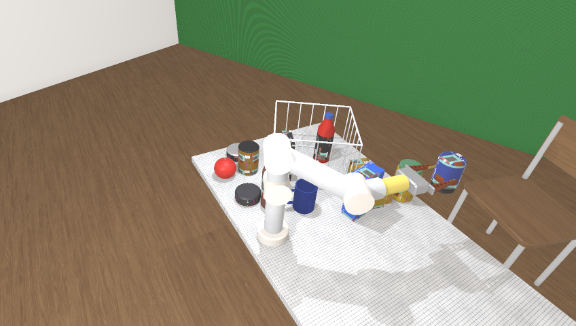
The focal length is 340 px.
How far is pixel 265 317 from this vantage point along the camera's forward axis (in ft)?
5.267

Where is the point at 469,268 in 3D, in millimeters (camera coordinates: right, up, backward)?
(529, -308, -990)

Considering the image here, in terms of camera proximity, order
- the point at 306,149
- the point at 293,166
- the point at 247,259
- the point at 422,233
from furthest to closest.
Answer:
the point at 247,259, the point at 306,149, the point at 422,233, the point at 293,166

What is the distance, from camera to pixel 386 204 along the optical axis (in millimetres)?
1160

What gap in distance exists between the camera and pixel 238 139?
2771 millimetres

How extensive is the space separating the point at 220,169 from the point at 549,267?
181.9 centimetres

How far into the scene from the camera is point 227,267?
1.802 metres

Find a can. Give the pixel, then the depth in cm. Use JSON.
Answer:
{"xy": [248, 157], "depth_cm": 118.0}

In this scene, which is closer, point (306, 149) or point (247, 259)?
point (306, 149)

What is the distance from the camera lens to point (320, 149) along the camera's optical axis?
4.264ft

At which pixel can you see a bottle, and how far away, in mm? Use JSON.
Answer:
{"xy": [326, 136], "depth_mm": 1258}

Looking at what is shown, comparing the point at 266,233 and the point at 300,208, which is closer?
the point at 266,233

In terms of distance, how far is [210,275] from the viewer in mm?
1757

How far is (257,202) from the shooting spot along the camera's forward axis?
111.9cm

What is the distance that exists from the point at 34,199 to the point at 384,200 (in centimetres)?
207.5

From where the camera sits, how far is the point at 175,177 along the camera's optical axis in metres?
2.334

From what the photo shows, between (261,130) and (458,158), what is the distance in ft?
7.012

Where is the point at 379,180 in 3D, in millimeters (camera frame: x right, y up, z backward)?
(228, -45, -849)

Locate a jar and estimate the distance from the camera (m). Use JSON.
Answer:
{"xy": [448, 170], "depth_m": 0.903}

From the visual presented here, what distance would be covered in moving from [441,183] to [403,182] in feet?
0.371
